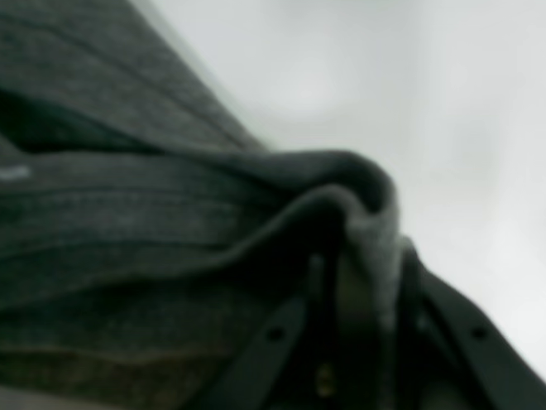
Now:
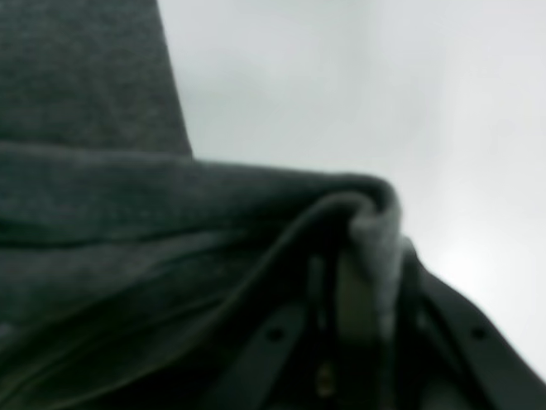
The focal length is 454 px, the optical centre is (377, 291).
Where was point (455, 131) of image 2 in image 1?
out of view
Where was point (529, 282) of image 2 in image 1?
out of view
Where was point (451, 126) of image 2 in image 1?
out of view
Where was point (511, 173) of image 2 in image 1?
out of view
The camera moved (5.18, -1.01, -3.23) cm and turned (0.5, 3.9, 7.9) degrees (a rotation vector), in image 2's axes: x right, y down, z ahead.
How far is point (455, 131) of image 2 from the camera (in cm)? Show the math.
Match in image 1: out of view, so can't triangulate
Depth by eye ~ 18.7 cm
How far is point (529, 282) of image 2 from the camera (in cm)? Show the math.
Match in image 1: out of view, so can't triangulate
Depth by eye ~ 21.0 cm
